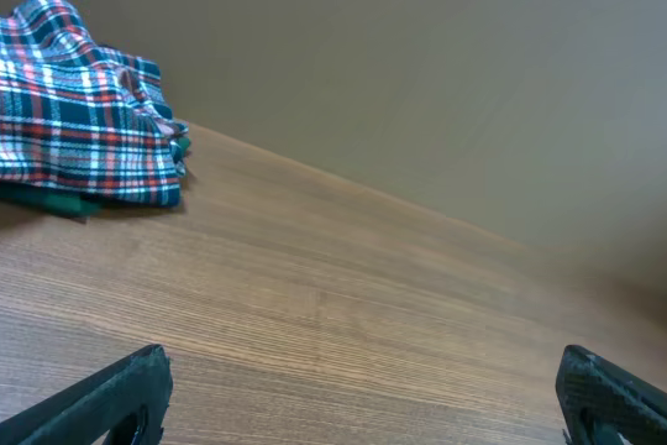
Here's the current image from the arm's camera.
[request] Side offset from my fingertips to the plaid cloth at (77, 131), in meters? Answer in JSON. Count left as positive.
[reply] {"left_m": 0.230}
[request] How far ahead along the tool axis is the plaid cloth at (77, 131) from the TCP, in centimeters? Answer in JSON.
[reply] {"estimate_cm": 24.2}
